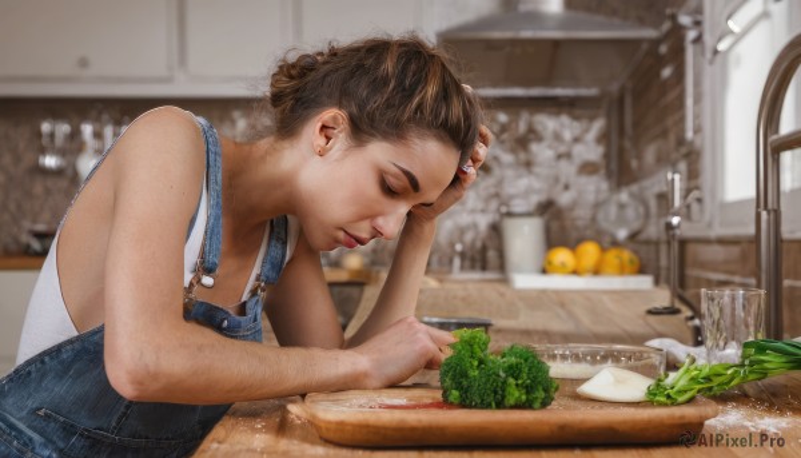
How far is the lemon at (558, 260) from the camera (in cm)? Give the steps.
Edge pixels: (544, 260), (576, 260)
Physical size ≈ 11.4 cm
Size in pixels = 576 - 544 = 32 px
Focal length ≈ 920 px
Distance from the camera = focal length · physical size / size in pixels = 920 · 11.4 / 32 = 327.8 cm
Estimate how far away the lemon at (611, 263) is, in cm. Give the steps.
Edge pixels: (611, 247), (611, 275)
Physical size ≈ 10.3 cm
Size in pixels = 275 - 247 = 28 px
Distance from the camera = focal length · physical size / size in pixels = 920 · 10.3 / 28 = 338.4 cm
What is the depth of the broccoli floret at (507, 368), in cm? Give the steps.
Edge pixels: (439, 383), (557, 384)
Physical size ≈ 11.1 cm
Size in pixels = √((557 - 439)² + (384 - 383)²) = 118 px
Distance from the camera = focal length · physical size / size in pixels = 920 · 11.1 / 118 = 86.5 cm
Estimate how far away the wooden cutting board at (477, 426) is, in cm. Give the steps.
Edge pixels: (293, 413), (717, 407)
Physical size ≈ 36.7 cm
Size in pixels = √((717 - 293)² + (413 - 407)²) = 424 px
Distance from the camera = focal length · physical size / size in pixels = 920 · 36.7 / 424 = 79.6 cm
